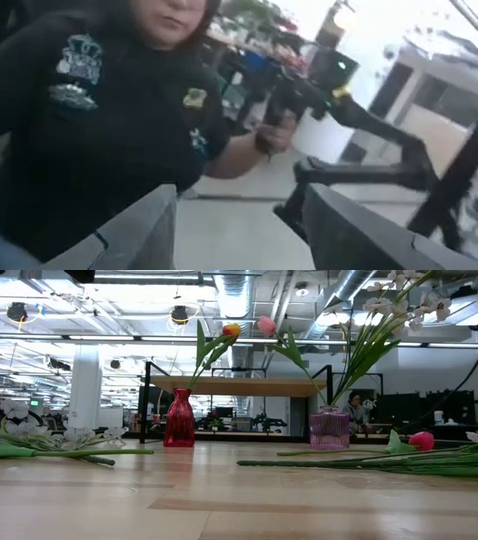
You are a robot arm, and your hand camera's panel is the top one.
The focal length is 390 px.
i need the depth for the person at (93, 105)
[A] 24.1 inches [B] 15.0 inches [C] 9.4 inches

A

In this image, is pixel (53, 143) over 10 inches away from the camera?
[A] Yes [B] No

A

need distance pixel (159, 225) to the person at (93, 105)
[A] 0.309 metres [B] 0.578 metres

B

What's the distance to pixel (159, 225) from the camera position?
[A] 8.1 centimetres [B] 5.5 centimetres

A

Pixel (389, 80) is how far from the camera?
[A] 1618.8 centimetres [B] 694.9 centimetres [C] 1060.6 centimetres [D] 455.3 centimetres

D

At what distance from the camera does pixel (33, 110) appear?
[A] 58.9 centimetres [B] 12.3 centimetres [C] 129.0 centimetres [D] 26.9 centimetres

A

